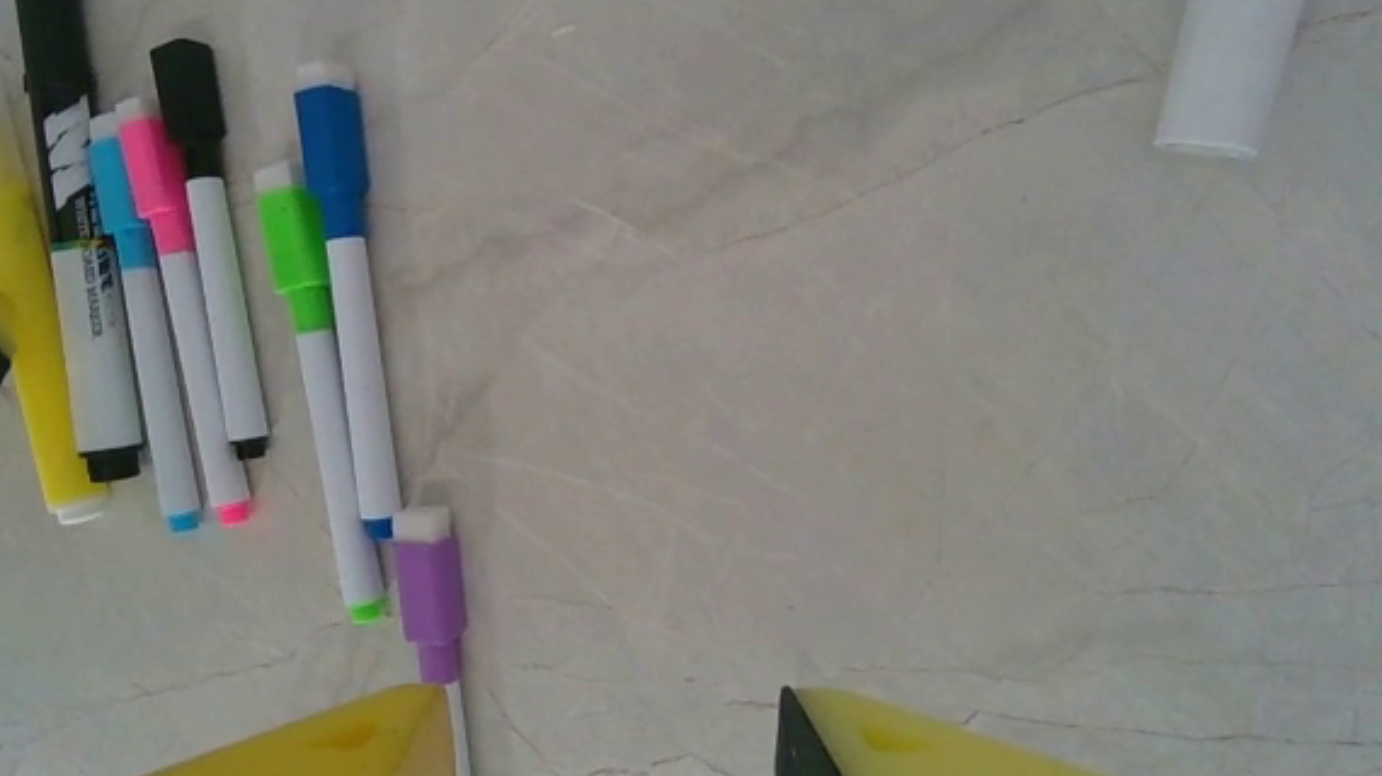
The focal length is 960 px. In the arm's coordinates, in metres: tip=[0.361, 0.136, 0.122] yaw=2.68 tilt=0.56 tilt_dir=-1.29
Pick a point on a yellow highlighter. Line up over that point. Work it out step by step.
Yellow highlighter: at (1, 197)
Going straight down, the gripper lands at: (825, 520)
Offset right in the picture ≈ -0.232 m
Offset up in the picture ≈ 0.078 m
Picture right, in the arm's axes = (cos(yaw), sin(yaw)) = (cos(2.68), sin(2.68)) = (-0.895, 0.445)
Picture up, in the arm's axes = (-sin(yaw), cos(yaw)) = (-0.445, -0.895)
Move = offset right * picture right + offset up * picture up = -0.232 * (-0.895, 0.445) + 0.078 * (-0.445, -0.895) = (0.173, -0.173) m
Target = tip + move = (0.361, 0.136) + (0.173, -0.173) = (0.534, -0.037) m
Distance to move = sqrt(0.173^2 + (-0.173)^2) = 0.245 m
Already lined up (within 0.02 m)? 0.245 >= 0.02, so no
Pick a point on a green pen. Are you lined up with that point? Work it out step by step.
Green pen: at (287, 209)
Going straight down, the gripper lands at: (825, 520)
Offset right in the picture ≈ -0.126 m
Offset up in the picture ≈ 0.068 m
Picture right, in the arm's axes = (cos(yaw), sin(yaw)) = (cos(2.68), sin(2.68)) = (-0.895, 0.445)
Picture up, in the arm's axes = (-sin(yaw), cos(yaw)) = (-0.445, -0.895)
Move = offset right * picture right + offset up * picture up = -0.126 * (-0.895, 0.445) + 0.068 * (-0.445, -0.895) = (0.083, -0.117) m
Target = tip + move = (0.361, 0.136) + (0.083, -0.117) = (0.444, 0.019) m
Distance to move = sqrt(0.083^2 + (-0.117)^2) = 0.143 m
Lined up (within 0.02 m)? 0.143 >= 0.02, so no
